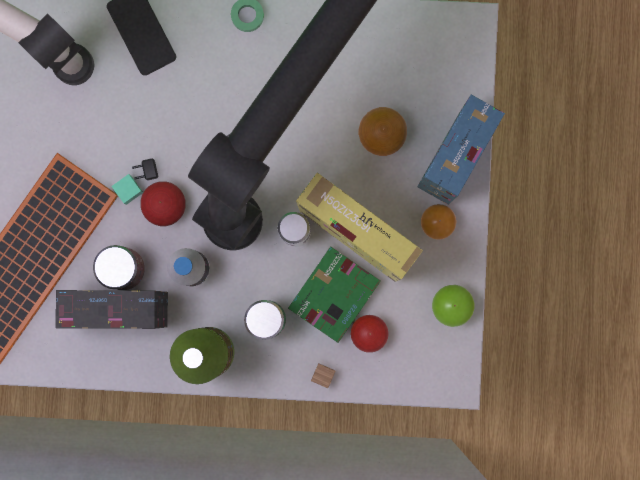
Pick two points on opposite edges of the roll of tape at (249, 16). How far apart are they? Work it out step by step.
Physical size ≈ 5.6 cm
Endpoints: (231, 16), (263, 16)
Apparent size = 263 - 231 = 32 px
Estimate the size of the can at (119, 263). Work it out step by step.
Physical size ≈ 7.3 cm
Endpoints: (119, 245), (119, 289)
Apparent size = 289 - 245 = 44 px
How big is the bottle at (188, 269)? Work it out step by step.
Physical size ≈ 6.1 cm
Endpoints: (188, 248), (188, 285)
Apparent size = 285 - 248 = 37 px
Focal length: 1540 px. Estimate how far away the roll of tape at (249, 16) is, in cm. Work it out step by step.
Depth = focal length · physical size / apparent size = 1540 · 5.6 / 32 = 269.5 cm
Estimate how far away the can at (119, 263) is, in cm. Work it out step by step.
Depth = focal length · physical size / apparent size = 1540 · 7.3 / 44 = 255.5 cm
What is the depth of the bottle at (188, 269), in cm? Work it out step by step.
Depth = focal length · physical size / apparent size = 1540 · 6.1 / 37 = 253.9 cm
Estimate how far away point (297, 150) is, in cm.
268.3
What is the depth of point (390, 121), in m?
2.61
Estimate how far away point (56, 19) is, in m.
2.70
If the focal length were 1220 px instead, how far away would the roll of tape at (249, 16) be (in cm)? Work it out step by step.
Depth = focal length · physical size / apparent size = 1220 · 5.6 / 32 = 213.5 cm
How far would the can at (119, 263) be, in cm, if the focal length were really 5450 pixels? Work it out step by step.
Depth = focal length · physical size / apparent size = 5450 · 7.3 / 44 = 904.2 cm
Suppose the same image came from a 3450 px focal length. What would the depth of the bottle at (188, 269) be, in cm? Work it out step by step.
Depth = focal length · physical size / apparent size = 3450 · 6.1 / 37 = 568.8 cm
